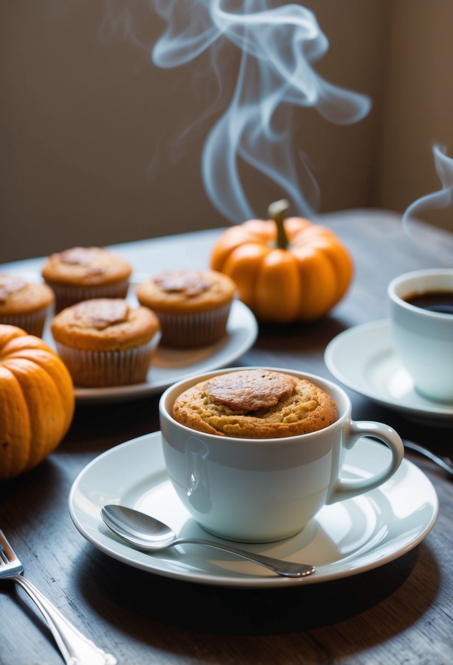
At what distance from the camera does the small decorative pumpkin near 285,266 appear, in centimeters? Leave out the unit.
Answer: 85
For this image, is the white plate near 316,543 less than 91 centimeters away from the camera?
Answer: Yes
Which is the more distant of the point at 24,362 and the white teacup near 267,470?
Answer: point at 24,362
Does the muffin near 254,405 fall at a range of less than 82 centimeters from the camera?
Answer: Yes
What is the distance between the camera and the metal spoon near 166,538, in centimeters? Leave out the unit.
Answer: 53
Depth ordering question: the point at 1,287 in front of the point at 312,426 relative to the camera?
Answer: No
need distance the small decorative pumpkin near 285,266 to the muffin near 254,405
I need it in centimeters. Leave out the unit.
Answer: 33
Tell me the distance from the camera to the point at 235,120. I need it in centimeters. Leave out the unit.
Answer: 97
